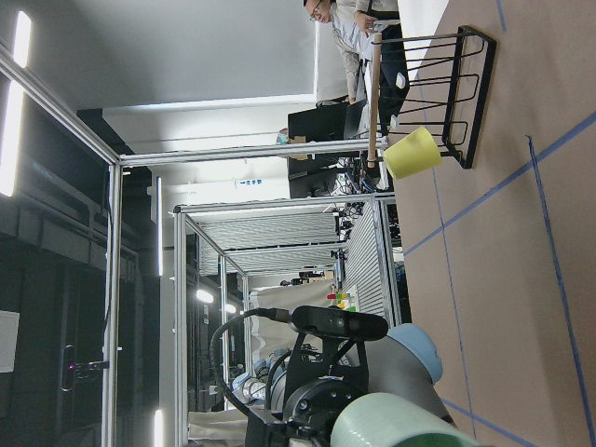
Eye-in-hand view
Question: Depth to the spot at (516, 84), please. I need it in centimeters. Round it.
Answer: 62 centimeters.

Question: depth from camera for the spot at (500, 56)
I need it in centimeters. Round it.
Answer: 66 centimeters.

Question: From this vantage point, how far off is the spot at (534, 264)? I need it in centimeters. Round it.
Answer: 61 centimeters.

Question: Tell me the distance from the camera to the spot at (441, 316). I need it in centimeters. Round it.
Answer: 104 centimeters.

Question: How far off is the spot at (408, 264) from whoever took this picture? I need it in centimeters. Round it.
Answer: 133 centimeters.

